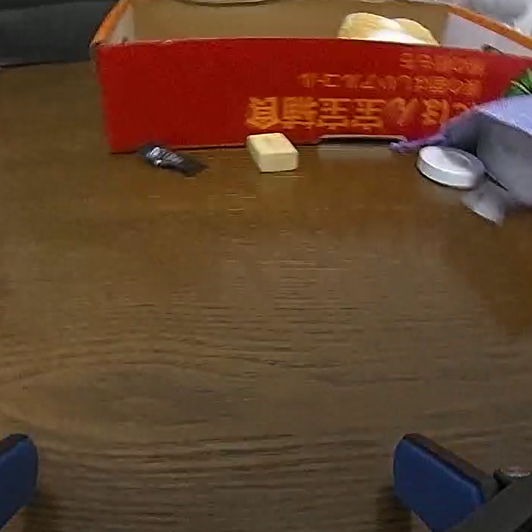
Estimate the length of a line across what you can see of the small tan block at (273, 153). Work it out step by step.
Actual size: about 2.8 cm
Edge pixels: (248, 153), (298, 153)
Size in pixels = 298 - 248 = 50 px
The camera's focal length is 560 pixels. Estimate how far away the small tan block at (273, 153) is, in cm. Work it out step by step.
Depth = focal length * actual size / size in pixels = 560 * 2.8 / 50 = 31.4 cm
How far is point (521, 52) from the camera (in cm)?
37.0
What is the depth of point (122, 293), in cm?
22.3
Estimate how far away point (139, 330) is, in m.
0.205
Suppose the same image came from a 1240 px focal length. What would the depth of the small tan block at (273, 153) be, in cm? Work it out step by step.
Depth = focal length * actual size / size in pixels = 1240 * 2.8 / 50 = 69.4 cm
